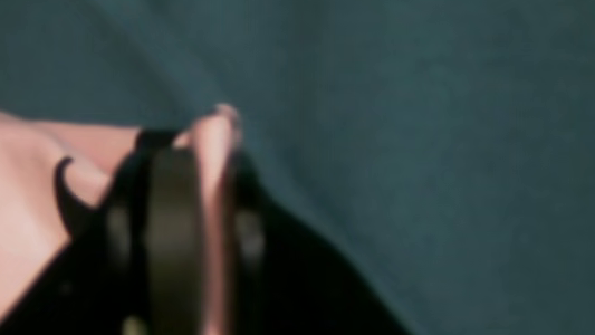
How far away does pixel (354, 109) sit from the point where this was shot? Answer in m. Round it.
Roughly 0.13 meters
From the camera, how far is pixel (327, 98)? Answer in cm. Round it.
Roughly 13 centimeters
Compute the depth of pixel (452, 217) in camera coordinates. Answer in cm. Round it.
Roughly 12 centimeters
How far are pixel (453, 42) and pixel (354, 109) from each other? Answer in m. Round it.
Roughly 0.02 meters
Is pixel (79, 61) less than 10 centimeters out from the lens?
No
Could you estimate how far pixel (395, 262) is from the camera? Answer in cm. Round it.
Roughly 12 centimeters
